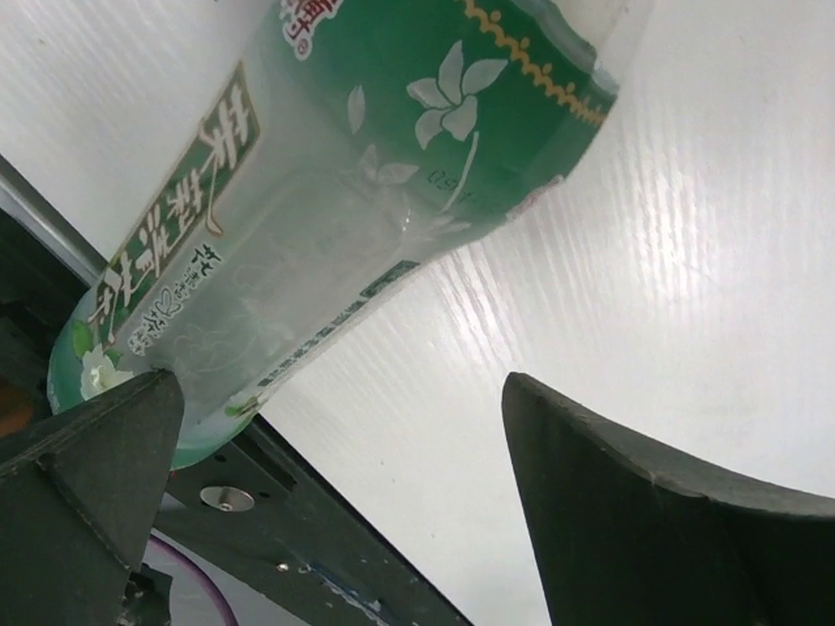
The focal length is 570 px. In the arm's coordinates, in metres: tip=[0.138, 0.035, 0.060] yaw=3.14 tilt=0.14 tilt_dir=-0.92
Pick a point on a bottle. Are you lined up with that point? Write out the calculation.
Bottle: pixel (405, 114)
Going straight down, the gripper lands at: (360, 249)
Error right in the image ≈ 0.014 m
Error up in the image ≈ 0.076 m
Image right, in the arm's axes = (cos(yaw), sin(yaw)) = (cos(3.14), sin(3.14)) = (-1.000, 0.002)
Image up, in the arm's axes = (-sin(yaw), cos(yaw)) = (-0.002, -1.000)
Move = error right · image right + error up · image up = 0.014 · (-1.000, 0.002) + 0.076 · (-0.002, -1.000) = (-0.014, -0.076) m
New position = tip + move = (0.138, 0.035) + (-0.014, -0.076) = (0.124, -0.041) m
Distance to move = √((-0.014)² + (-0.076)²) = 0.077 m
Lined up (within 0.02 m)? 0.077 ≥ 0.02, so no
